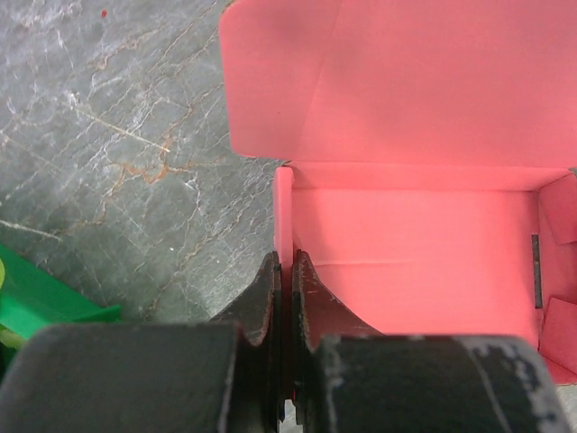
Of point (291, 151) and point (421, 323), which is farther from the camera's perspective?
point (421, 323)

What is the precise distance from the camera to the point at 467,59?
0.261 ft

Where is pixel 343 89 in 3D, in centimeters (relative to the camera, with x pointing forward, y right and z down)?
(8.8, 1.2, -3.2)

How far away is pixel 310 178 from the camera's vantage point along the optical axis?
0.464 feet

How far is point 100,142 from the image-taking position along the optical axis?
21.6 centimetres

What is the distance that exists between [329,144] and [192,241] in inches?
4.56

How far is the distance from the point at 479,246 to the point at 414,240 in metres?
0.031

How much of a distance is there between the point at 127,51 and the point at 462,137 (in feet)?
0.669

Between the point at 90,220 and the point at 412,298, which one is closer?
the point at 412,298

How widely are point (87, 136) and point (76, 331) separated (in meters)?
0.224

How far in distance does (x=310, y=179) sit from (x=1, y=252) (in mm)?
198

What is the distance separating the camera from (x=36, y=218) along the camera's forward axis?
0.726 feet

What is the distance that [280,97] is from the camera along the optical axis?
90 millimetres

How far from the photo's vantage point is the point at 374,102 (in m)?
0.094

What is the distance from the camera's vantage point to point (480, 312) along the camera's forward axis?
0.160 metres

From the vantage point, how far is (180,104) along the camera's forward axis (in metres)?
0.208

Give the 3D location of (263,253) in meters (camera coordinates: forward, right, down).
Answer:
(0.192, -0.016, 0.020)

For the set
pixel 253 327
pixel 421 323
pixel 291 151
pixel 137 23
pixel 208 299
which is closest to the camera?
pixel 253 327

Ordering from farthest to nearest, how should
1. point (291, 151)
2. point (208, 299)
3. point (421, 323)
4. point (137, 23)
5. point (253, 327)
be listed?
point (137, 23) > point (208, 299) > point (421, 323) > point (291, 151) > point (253, 327)

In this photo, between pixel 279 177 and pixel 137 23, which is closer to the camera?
pixel 279 177

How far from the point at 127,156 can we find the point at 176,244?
62 mm

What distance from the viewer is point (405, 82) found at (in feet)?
0.284

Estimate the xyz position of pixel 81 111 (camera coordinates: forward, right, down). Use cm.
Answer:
(22.1, -13.4, -6.7)
